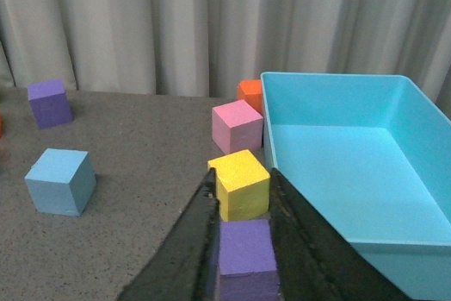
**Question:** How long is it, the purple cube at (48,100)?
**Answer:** 8.3 cm

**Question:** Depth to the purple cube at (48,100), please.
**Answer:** 58.7 cm

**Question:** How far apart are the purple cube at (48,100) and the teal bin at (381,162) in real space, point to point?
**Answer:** 55.4 cm

